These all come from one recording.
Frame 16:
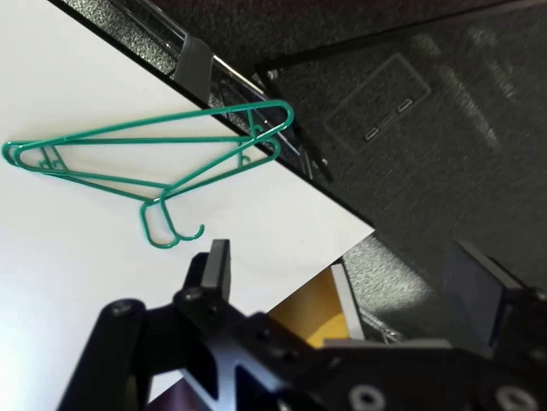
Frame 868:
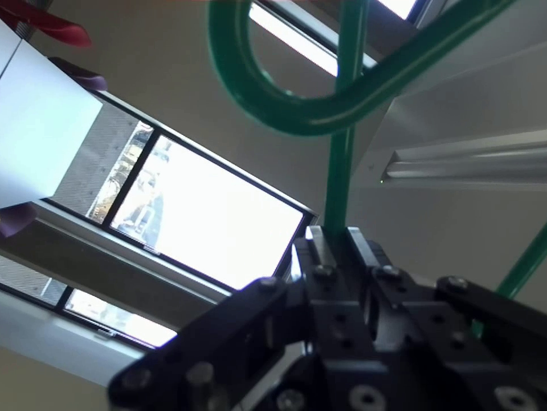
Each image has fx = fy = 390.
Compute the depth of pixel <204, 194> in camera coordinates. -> around 3.512 m
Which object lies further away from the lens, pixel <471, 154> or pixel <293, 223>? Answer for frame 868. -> pixel <293, 223>
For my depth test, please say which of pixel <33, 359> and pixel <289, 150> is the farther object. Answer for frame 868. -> pixel <289, 150>
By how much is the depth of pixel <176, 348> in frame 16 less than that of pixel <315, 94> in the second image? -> 3.411 m
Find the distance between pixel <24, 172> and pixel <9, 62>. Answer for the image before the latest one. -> around 0.174 m
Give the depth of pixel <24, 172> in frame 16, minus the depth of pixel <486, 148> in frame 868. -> -0.984 m
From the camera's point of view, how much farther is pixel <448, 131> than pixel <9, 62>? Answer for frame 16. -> around 0.993 m
